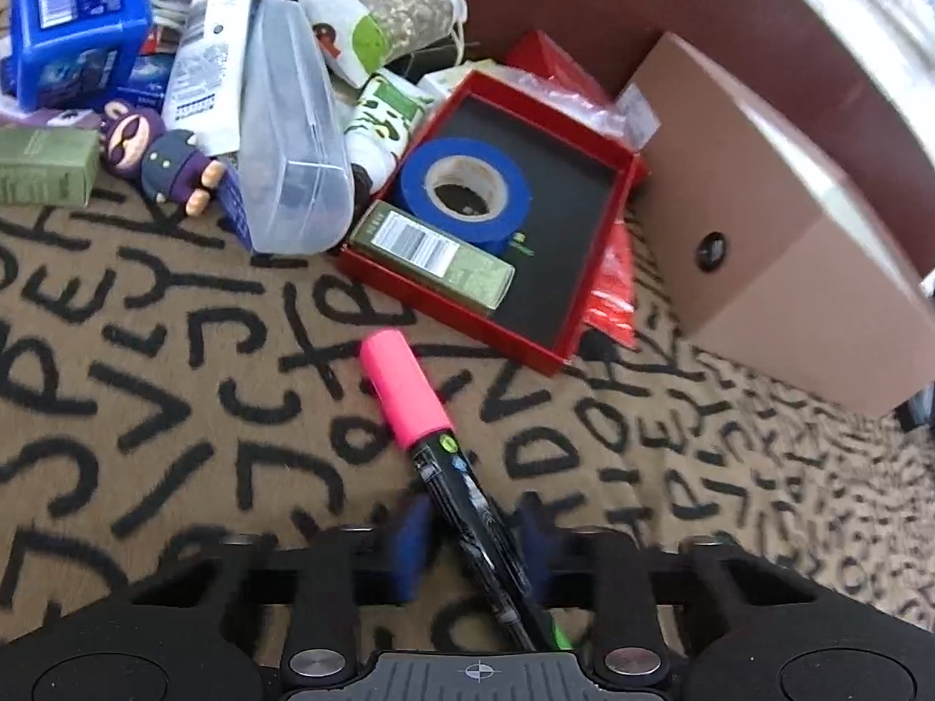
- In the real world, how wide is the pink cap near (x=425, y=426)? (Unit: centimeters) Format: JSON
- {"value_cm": 1.8}
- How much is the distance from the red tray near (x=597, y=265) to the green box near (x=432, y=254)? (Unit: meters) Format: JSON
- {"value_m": 0.076}
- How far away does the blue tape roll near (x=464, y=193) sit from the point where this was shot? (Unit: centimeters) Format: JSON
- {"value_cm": 22.8}
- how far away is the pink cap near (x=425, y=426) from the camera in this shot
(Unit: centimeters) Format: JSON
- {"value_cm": 16.5}
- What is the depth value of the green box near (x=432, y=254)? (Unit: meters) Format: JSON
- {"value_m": 0.201}
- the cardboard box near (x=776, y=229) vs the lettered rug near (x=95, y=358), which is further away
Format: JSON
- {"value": "cardboard box"}
